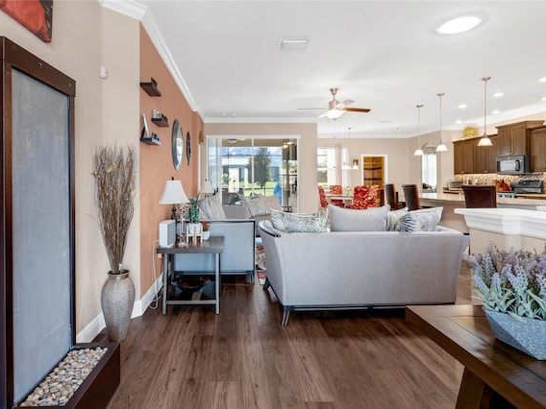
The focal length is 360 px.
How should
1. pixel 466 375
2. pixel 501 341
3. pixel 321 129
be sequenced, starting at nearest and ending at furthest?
pixel 501 341 → pixel 466 375 → pixel 321 129

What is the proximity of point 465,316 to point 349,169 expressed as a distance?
423 inches

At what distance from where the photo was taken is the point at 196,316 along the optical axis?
3264 millimetres

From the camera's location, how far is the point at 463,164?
30.6 feet

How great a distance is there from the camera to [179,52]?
4.26 metres

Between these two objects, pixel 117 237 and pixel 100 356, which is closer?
pixel 100 356

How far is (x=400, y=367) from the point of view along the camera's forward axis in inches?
90.7

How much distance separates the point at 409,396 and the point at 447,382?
1.03ft

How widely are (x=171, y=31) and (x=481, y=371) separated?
3.86 m

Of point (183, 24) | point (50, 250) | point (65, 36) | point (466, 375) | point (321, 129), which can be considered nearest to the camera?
point (466, 375)

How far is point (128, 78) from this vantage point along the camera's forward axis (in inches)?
124

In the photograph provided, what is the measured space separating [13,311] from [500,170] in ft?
29.0

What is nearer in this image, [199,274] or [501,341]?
[501,341]

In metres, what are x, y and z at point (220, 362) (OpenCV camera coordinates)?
(-0.34, 1.04, 2.39)

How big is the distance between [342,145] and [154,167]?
8658 millimetres

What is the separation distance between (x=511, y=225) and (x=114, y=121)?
2.88 meters

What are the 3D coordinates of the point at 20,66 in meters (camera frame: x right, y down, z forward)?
(-1.10, -0.60, 1.61)

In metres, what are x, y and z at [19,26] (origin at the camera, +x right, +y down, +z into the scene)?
(-1.26, -0.89, 1.84)

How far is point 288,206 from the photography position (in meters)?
8.81

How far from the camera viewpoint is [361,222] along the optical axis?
324cm

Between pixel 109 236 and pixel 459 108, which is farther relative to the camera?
pixel 459 108

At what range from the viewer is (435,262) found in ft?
10.2

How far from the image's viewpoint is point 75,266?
223 cm
